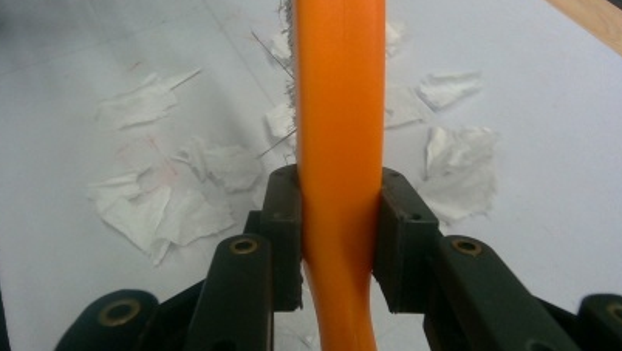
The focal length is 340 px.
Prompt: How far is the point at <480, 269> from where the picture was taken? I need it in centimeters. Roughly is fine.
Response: Its depth is about 6 cm.

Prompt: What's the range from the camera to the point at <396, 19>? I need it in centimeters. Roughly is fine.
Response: The depth is 31 cm.

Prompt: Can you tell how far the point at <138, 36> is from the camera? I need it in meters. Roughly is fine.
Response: 0.29 m or so.

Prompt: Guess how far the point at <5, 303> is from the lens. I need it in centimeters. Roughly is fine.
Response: The point at <5, 303> sits about 19 cm away.

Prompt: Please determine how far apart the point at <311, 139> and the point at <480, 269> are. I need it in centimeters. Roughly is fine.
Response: They're about 5 cm apart.

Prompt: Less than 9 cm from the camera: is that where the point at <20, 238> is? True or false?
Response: False

